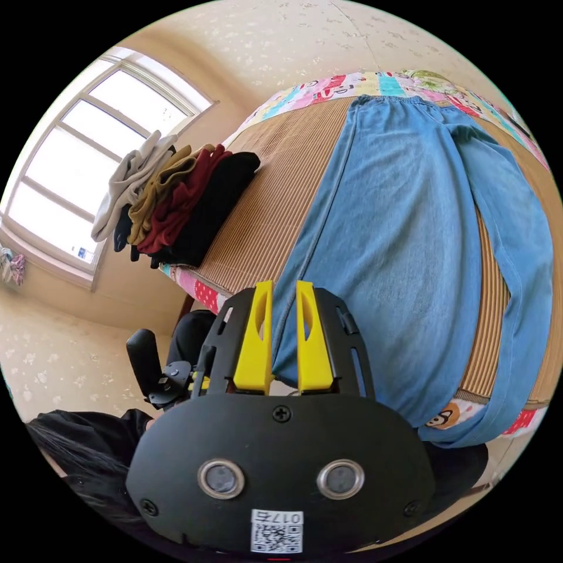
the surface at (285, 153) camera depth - 39 cm
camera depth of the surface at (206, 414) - 4 cm
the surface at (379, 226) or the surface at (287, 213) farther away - The surface at (287, 213)
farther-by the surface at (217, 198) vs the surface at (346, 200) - 15 cm
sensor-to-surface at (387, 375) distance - 14 cm
